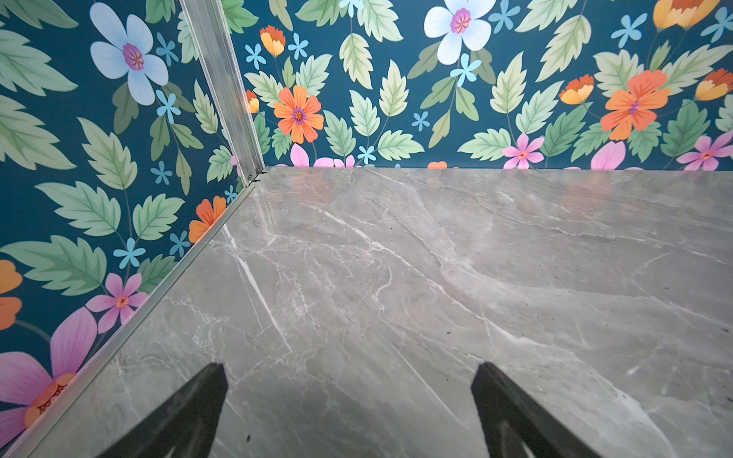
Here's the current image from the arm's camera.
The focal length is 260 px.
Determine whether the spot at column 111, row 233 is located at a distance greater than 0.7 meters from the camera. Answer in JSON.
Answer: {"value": false}
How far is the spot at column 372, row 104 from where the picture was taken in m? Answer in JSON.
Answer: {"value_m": 0.413}
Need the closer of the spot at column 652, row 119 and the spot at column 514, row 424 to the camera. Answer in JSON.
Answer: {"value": "spot at column 514, row 424"}
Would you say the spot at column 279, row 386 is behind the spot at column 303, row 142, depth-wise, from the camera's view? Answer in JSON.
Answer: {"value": false}
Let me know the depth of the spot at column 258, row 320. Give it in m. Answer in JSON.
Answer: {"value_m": 0.227}
